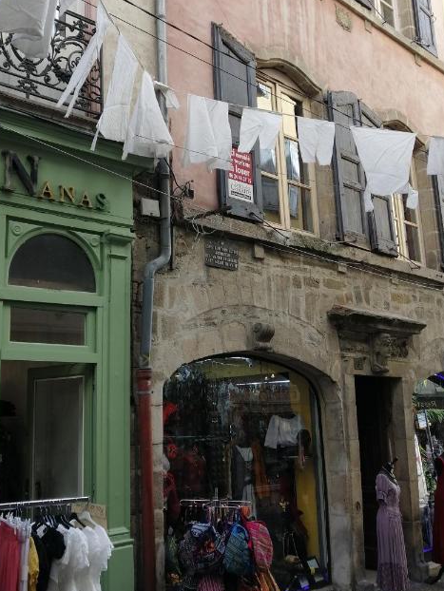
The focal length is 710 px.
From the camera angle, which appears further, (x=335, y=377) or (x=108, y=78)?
(x=335, y=377)

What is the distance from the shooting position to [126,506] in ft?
18.6

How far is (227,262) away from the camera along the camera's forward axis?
23.0ft

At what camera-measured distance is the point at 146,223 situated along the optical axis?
6381mm

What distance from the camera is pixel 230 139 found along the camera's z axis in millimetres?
6108

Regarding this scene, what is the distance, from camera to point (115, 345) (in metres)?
5.84

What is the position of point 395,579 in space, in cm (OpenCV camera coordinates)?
(175, 288, 746)

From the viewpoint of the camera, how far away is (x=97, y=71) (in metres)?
6.22

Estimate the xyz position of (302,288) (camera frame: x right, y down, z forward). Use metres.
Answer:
(0.90, -0.08, 7.98)

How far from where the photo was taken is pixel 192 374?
698 cm

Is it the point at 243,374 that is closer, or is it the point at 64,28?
the point at 64,28

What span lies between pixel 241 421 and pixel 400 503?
9.18 ft

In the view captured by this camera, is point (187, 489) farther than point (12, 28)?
Yes

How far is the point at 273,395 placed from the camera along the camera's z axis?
26.0 feet

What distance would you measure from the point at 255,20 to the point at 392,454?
5621mm

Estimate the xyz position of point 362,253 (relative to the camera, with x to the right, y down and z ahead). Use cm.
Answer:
(176, -53, 900)

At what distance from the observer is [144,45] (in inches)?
263

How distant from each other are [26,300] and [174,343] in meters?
1.54

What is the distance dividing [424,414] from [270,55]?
531cm

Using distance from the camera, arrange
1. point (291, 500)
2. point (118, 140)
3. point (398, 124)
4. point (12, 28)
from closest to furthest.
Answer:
1. point (12, 28)
2. point (118, 140)
3. point (291, 500)
4. point (398, 124)

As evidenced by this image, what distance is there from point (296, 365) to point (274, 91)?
130 inches

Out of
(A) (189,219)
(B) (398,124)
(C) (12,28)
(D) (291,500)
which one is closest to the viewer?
(C) (12,28)

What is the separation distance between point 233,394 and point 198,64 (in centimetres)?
344
